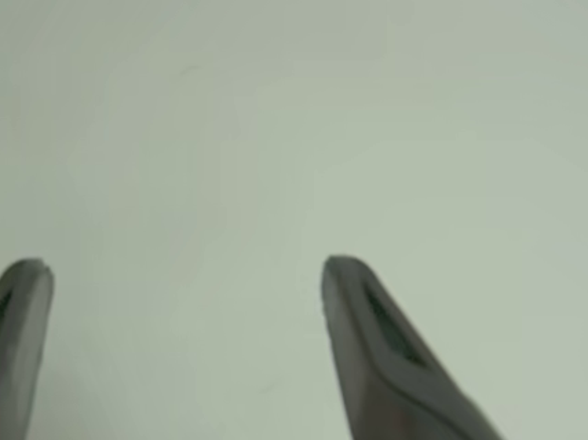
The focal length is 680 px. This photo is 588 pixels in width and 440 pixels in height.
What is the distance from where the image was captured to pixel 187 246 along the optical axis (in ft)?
2.554

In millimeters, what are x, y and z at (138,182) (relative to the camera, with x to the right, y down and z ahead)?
(-173, -42, 737)

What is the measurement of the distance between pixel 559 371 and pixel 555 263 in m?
0.155

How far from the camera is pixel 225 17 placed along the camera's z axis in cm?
65.5

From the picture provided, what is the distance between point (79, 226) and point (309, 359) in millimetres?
330

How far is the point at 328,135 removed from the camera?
2.358 ft

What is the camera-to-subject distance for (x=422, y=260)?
794mm

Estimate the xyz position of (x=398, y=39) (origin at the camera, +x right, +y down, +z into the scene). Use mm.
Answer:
(98, -174, 675)

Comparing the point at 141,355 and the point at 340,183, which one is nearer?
the point at 340,183

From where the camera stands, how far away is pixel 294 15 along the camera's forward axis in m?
0.659

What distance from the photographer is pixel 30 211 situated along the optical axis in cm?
75.2

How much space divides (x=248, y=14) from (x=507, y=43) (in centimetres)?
24.7

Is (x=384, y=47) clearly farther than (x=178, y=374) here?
No

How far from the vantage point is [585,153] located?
2.426ft

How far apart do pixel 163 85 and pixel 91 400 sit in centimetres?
46.5

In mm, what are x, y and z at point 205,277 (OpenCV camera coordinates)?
(-105, 68, 798)

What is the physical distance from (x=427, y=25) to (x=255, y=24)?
16.2 cm

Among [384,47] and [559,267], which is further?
[559,267]

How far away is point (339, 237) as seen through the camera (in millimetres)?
773

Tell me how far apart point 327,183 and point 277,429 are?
369 mm

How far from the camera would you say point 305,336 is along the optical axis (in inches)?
33.06
